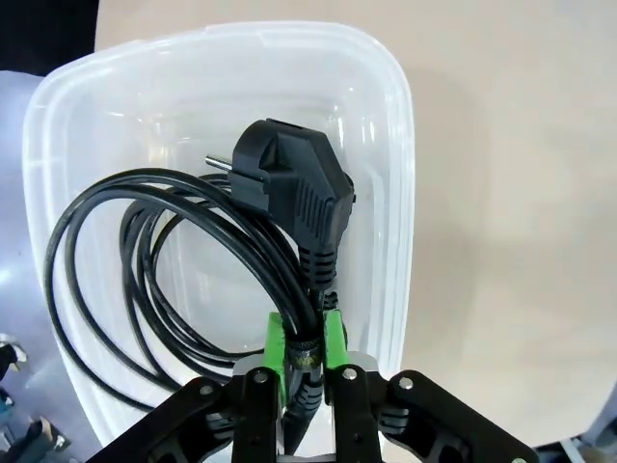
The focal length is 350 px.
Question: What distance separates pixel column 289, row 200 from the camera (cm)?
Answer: 12.0 cm

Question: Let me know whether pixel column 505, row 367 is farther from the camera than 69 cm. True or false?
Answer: False

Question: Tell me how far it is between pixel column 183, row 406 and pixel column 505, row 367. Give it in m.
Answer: 0.323 m

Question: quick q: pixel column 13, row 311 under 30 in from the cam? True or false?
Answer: False

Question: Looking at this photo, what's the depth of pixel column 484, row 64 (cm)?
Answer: 22.3 cm

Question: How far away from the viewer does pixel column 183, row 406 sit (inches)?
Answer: 3.4 in

